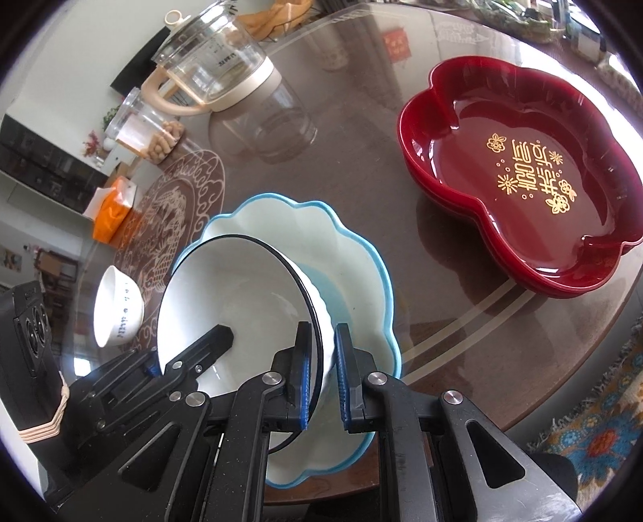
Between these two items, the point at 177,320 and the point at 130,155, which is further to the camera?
the point at 130,155

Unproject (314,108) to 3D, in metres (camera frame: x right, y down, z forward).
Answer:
(-0.004, -0.180, 0.243)

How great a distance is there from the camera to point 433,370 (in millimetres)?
126

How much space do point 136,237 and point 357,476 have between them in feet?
1.52

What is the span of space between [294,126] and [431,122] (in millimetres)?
164

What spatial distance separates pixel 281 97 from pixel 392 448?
1.205 feet

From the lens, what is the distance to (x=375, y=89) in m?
0.21

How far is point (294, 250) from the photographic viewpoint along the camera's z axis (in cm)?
14.1

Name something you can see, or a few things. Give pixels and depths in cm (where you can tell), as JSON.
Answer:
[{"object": "red flower-shaped dish", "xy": [523, 173]}, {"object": "bowl", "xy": [237, 297], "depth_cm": 15.3}]

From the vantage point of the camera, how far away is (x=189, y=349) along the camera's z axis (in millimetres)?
129

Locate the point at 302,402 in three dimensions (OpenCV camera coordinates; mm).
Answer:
(-5, 43, 69)

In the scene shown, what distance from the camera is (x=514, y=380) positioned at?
0.331ft

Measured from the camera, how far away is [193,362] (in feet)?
0.40

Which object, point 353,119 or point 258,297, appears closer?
point 258,297

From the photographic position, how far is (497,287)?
0.12m

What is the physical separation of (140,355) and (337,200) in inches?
7.53

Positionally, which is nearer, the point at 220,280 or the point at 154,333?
the point at 220,280

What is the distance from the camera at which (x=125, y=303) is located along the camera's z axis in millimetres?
231
